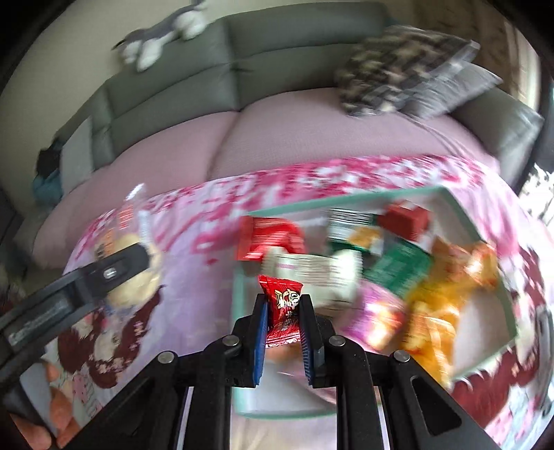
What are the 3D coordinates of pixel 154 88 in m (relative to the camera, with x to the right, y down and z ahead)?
(-0.622, -0.768, 0.692)

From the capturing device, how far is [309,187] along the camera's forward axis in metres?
0.313

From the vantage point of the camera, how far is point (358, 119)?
411 mm

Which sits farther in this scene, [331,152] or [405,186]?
[331,152]

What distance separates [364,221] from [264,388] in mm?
205

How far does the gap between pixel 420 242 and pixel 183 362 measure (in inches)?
9.34

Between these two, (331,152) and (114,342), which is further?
(331,152)

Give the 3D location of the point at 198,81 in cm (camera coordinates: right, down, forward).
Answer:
(-36.5, -72.4, 69.1)

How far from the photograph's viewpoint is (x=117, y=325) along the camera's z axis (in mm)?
237

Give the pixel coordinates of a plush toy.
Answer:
(159, 38)

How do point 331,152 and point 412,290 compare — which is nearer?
point 412,290

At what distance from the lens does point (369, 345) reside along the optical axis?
139 mm

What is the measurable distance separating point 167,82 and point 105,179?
53.8 centimetres

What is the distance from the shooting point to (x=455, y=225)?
0.711 ft

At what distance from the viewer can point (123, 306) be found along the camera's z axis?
0.363 feet

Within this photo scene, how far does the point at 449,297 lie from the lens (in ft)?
0.461

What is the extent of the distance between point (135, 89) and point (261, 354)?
127.8 centimetres

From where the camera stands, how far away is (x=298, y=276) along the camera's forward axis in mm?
187

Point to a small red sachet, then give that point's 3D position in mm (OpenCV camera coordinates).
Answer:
(282, 308), at (1, 35, 114)

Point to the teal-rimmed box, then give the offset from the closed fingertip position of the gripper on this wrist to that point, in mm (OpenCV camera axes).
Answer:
[350,201], offset (88, -92, 131)
